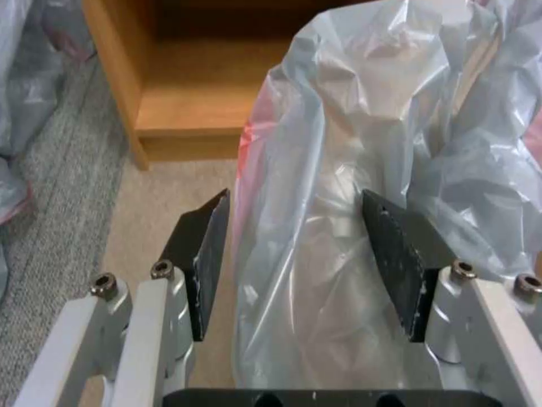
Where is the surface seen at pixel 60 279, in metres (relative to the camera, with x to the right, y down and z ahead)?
(-0.299, 0.081, 0.384)

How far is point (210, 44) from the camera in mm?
536

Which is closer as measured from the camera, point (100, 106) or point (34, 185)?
point (34, 185)

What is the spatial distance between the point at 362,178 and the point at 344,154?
0.48 inches

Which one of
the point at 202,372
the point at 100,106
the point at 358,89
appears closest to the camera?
the point at 358,89

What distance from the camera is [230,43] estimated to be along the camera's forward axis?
54.3 centimetres

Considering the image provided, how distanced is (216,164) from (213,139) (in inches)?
1.58

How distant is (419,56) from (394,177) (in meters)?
0.041

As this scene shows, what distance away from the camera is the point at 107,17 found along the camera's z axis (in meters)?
0.339

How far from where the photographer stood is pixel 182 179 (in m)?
0.472

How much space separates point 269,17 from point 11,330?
59.1cm

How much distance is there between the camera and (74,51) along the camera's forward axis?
1.955 ft

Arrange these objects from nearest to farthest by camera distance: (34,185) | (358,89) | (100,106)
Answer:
(358,89) → (34,185) → (100,106)

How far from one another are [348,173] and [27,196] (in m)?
0.458

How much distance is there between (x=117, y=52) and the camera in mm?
369

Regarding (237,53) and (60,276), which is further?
(237,53)

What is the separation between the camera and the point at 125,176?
18.46 inches

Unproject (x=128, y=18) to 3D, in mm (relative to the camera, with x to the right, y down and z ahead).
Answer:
(-213, -205, 405)

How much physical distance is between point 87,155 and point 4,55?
5.81 inches

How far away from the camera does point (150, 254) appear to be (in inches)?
16.13

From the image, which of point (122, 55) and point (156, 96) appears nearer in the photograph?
point (122, 55)

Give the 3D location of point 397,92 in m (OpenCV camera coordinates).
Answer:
(0.055, -0.036, 0.121)

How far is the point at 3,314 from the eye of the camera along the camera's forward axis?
1.173ft
